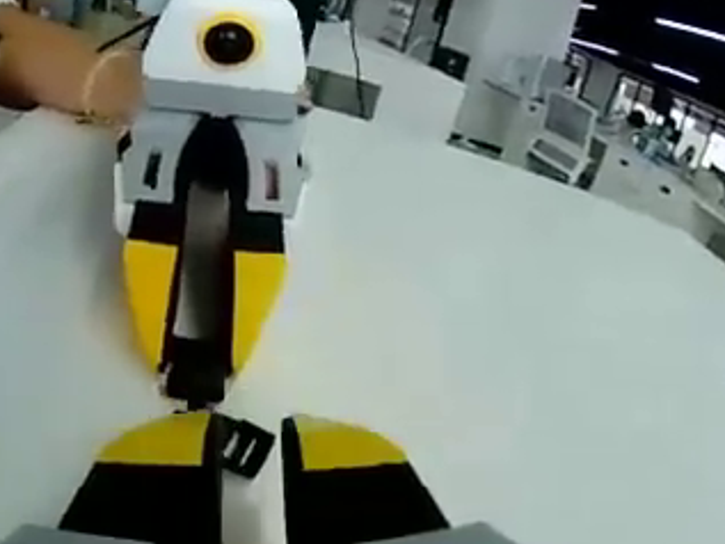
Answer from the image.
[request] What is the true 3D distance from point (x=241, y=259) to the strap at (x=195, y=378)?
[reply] 0.051 m
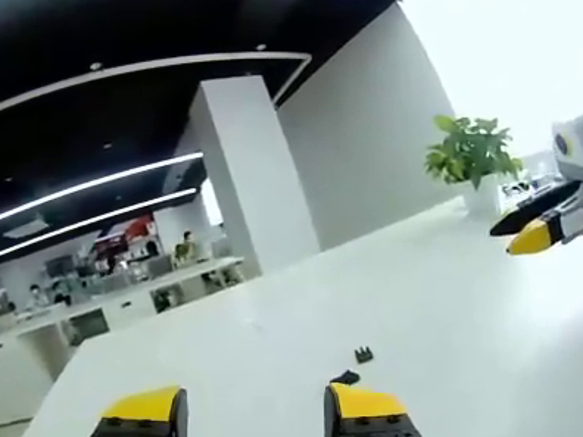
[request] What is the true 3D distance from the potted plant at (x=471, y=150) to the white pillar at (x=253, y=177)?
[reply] 2.455 m
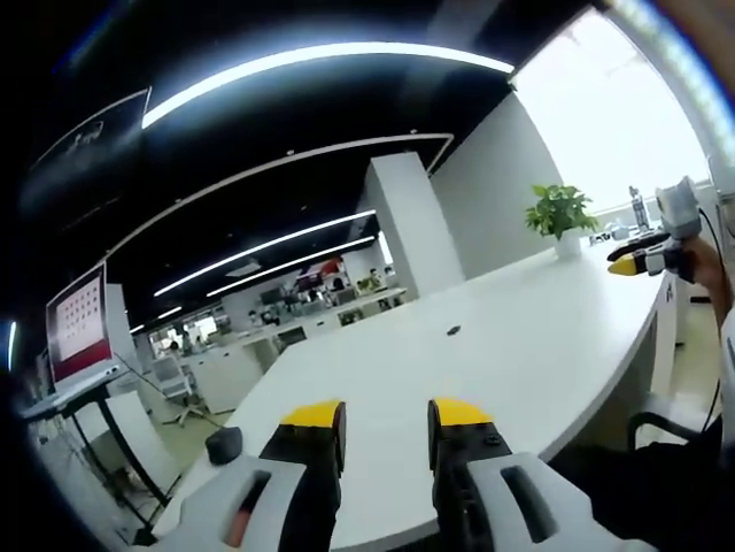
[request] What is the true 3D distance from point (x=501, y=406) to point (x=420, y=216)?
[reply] 3.278 m
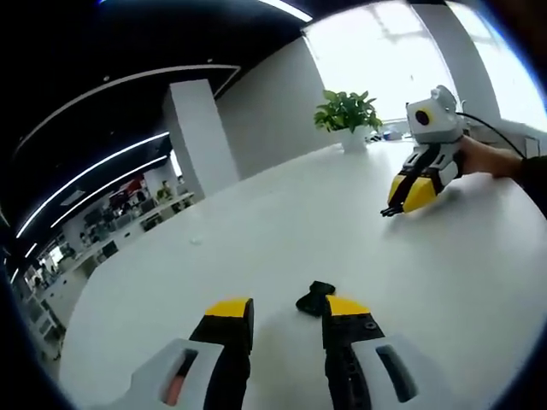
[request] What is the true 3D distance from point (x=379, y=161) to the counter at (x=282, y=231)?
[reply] 0.420 m
